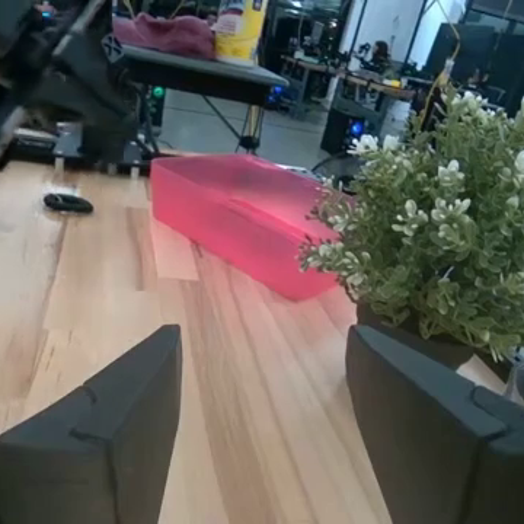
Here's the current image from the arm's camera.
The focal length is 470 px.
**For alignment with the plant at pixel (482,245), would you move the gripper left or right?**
right

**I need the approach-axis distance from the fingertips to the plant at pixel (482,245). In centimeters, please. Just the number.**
12.6

